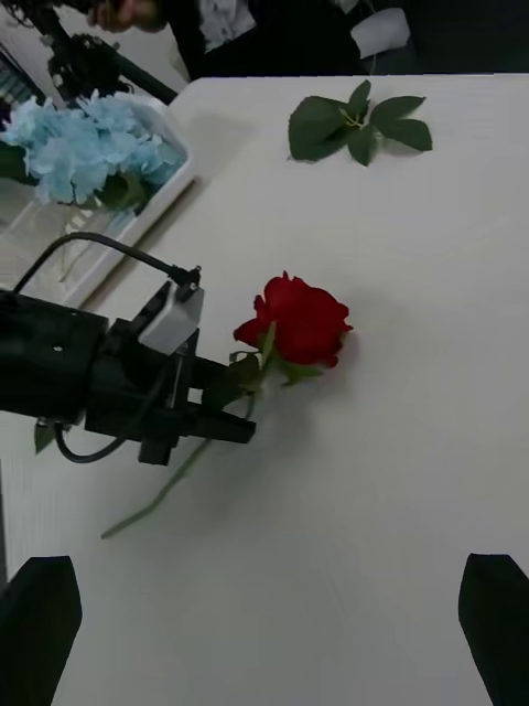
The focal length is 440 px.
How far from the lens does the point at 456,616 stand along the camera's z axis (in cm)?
22.6

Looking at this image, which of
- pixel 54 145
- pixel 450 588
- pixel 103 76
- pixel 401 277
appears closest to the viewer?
pixel 450 588

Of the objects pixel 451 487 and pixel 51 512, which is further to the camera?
pixel 51 512

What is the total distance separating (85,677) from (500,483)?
0.350m

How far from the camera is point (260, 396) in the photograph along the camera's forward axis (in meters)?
0.383

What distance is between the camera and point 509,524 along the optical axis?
231 mm

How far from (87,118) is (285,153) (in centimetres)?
32.7

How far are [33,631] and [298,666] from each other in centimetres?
23.5

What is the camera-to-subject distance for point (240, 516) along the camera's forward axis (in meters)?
0.334

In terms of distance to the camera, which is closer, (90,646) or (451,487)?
(451,487)

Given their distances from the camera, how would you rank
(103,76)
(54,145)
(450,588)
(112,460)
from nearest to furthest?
1. (450,588)
2. (112,460)
3. (54,145)
4. (103,76)

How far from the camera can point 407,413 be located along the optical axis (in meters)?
0.296

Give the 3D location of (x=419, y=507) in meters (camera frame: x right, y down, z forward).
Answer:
(0.097, 0.093, 0.262)

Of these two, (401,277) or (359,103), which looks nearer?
(401,277)

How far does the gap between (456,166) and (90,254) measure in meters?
0.627

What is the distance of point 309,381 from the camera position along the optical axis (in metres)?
0.359

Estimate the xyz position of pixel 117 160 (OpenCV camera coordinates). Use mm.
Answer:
(-210, -288, 638)

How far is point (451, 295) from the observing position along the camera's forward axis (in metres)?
0.320

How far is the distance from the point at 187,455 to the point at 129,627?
143mm

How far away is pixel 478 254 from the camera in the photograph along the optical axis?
323 mm

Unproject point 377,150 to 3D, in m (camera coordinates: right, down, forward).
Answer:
(0.126, -0.216, 0.456)

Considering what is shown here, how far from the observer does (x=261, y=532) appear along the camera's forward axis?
0.316 m

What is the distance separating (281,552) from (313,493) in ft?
0.149
